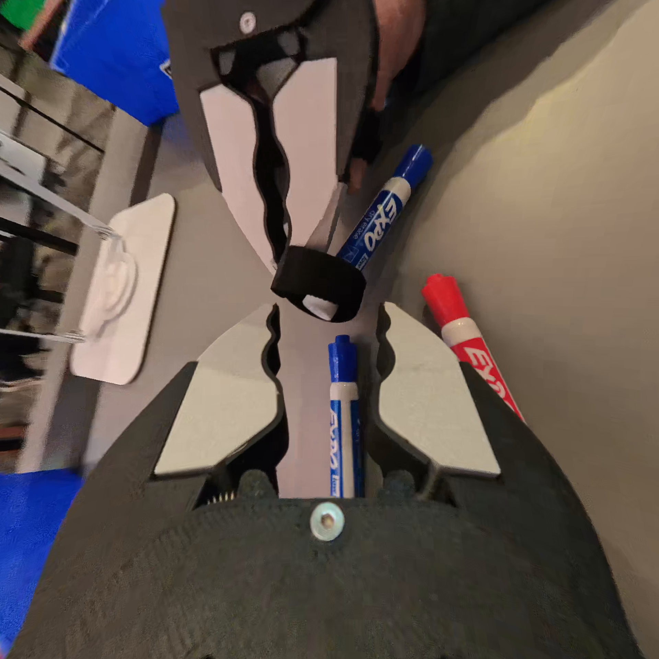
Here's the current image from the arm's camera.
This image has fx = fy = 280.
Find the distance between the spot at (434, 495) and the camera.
About 6.3cm.

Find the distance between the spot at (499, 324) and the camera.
About 14.1cm.

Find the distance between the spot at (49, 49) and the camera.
About 191.6cm.

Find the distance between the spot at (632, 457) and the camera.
About 11.0cm.

